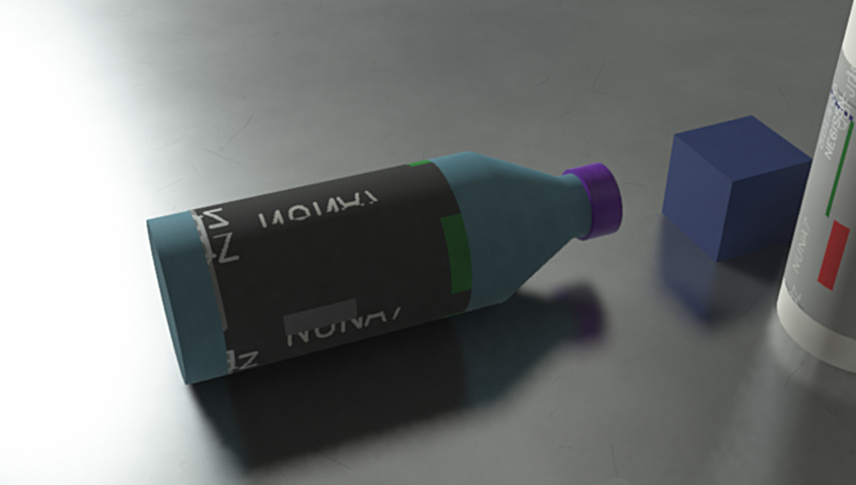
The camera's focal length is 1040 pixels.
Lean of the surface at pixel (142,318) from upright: 90°
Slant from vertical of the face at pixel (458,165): 86°
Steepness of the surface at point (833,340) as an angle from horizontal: 90°
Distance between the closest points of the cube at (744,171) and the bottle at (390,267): 1.7 inches
